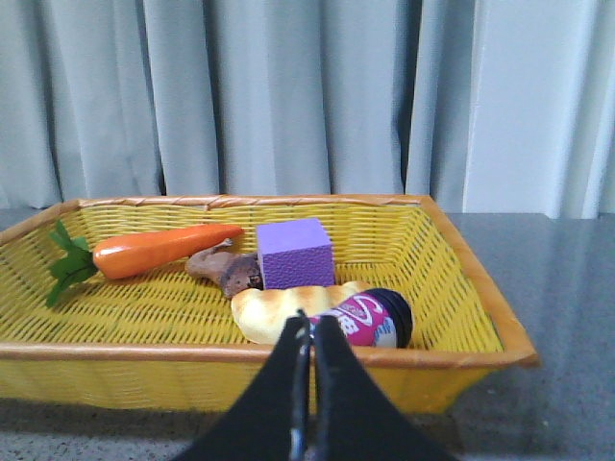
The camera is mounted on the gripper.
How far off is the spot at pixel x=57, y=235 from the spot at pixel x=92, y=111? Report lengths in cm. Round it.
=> 24
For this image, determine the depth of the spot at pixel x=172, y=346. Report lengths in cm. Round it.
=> 24
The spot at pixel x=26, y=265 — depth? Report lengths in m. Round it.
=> 0.42
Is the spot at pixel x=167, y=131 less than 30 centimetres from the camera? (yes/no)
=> No
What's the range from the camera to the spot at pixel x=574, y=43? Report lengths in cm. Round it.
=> 58
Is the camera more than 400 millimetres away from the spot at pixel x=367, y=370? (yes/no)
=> No
